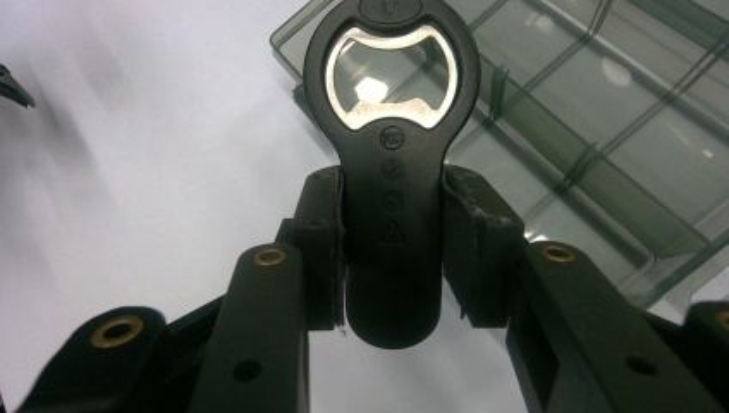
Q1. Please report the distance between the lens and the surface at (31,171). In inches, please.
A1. 11.1 in

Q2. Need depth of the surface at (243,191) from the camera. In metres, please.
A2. 0.224 m

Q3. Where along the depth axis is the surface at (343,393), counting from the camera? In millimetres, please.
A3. 182 mm

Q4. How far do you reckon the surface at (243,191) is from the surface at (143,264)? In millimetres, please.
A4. 80 mm

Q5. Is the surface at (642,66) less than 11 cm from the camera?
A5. no

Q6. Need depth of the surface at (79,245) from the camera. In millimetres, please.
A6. 251 mm

